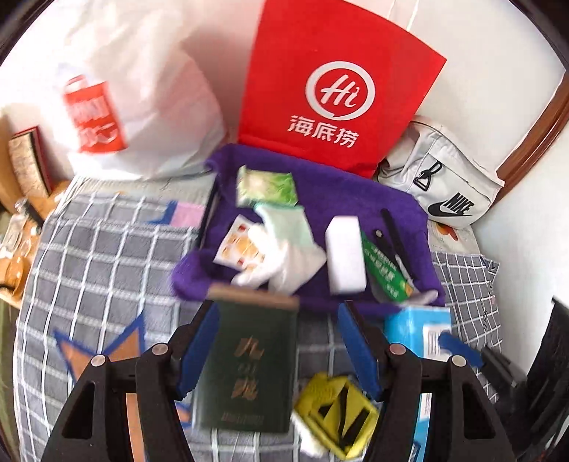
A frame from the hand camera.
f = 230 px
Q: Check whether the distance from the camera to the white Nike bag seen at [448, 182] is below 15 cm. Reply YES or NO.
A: NO
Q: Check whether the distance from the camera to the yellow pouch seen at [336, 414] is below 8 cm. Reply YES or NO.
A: NO
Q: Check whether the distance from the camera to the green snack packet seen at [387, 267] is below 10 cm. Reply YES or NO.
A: NO
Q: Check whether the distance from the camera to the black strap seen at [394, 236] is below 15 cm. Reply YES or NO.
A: NO
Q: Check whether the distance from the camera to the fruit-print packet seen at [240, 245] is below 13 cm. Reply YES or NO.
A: NO
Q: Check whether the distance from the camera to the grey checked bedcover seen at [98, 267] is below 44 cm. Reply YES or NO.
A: YES
